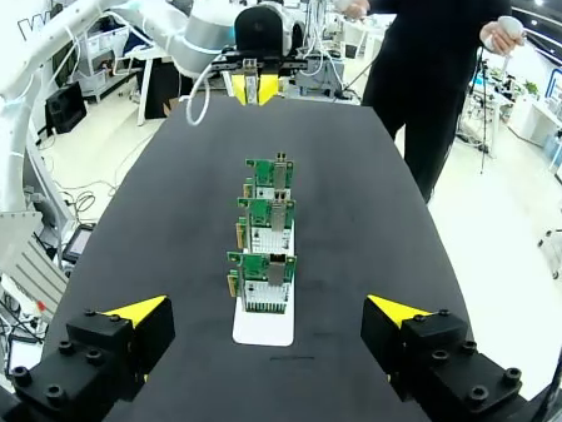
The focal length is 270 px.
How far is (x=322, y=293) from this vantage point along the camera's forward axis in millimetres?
370

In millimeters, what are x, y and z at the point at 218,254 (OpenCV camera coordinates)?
(-99, 70, 410)

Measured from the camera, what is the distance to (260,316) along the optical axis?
0.340m

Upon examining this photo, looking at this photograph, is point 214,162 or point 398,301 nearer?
point 398,301

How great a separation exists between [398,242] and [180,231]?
0.385m

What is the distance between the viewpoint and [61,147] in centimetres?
203.9

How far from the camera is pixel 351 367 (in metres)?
0.291

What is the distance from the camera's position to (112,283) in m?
0.353

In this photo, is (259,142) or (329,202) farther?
(259,142)

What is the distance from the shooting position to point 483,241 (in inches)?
56.91

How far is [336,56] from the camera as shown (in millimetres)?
2343

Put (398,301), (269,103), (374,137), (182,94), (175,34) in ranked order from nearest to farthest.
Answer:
(398,301)
(175,34)
(374,137)
(269,103)
(182,94)

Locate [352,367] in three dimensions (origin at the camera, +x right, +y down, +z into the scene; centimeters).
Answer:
(9.3, 20.3, 29.1)

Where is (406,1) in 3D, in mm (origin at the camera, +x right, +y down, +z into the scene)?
(436, -718, 621)

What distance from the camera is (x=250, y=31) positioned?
0.300 m

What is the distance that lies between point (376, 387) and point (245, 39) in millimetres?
496

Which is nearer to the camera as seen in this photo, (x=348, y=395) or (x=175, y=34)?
(x=348, y=395)

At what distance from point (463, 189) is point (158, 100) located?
289.9 centimetres

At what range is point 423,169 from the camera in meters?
0.989

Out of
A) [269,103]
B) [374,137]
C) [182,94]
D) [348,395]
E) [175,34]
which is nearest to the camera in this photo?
[348,395]

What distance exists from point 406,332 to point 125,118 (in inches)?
119.87

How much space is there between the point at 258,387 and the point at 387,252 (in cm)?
29.6

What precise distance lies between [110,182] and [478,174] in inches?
125.24
